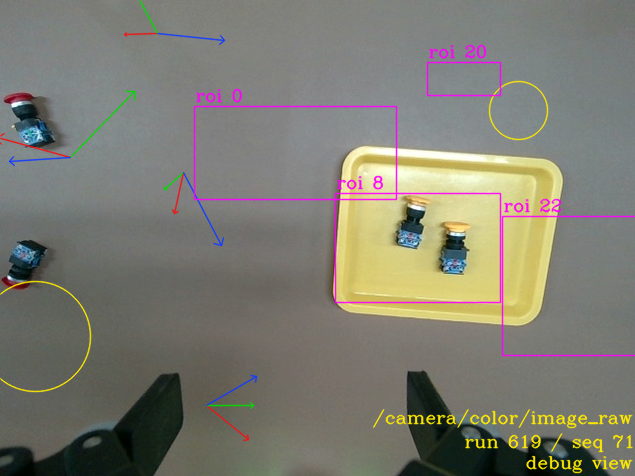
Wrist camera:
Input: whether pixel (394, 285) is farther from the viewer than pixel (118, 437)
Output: yep
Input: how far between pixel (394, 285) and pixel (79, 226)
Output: about 540 mm
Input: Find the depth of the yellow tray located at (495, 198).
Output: about 610 mm
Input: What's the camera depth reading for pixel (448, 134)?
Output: about 596 mm
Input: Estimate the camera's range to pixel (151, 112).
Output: about 611 mm
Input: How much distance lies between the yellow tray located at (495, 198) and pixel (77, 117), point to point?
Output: about 686 mm
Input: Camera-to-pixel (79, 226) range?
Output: about 646 mm
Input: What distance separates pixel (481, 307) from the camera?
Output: about 631 mm
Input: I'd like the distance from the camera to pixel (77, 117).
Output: about 617 mm
